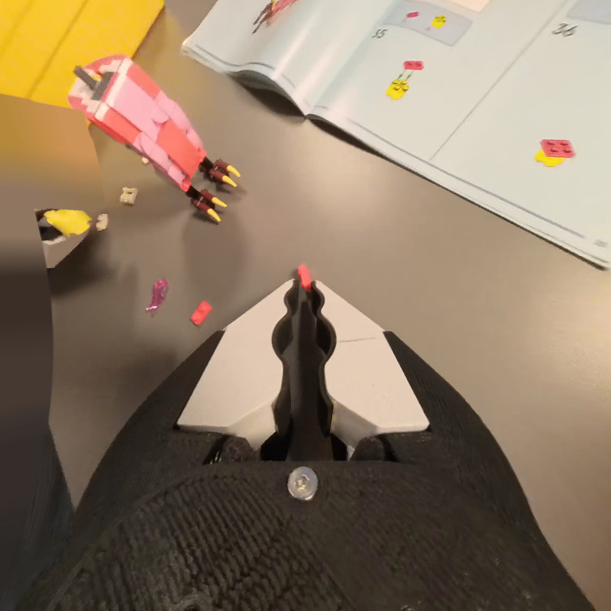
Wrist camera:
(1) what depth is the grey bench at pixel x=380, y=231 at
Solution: Roughly 151 millimetres from the viewpoint.
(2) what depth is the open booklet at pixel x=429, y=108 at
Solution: Roughly 152 millimetres from the viewpoint.
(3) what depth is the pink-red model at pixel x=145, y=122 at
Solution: Roughly 133 millimetres from the viewpoint.
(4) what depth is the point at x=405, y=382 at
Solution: Roughly 76 millimetres from the viewpoint.
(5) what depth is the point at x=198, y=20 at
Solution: Roughly 265 millimetres from the viewpoint.
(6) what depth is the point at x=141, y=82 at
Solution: Roughly 127 millimetres from the viewpoint.
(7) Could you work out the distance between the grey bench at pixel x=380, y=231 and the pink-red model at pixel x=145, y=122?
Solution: About 139 millimetres.
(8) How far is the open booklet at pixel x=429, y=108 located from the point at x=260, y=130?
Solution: It's about 122 millimetres.
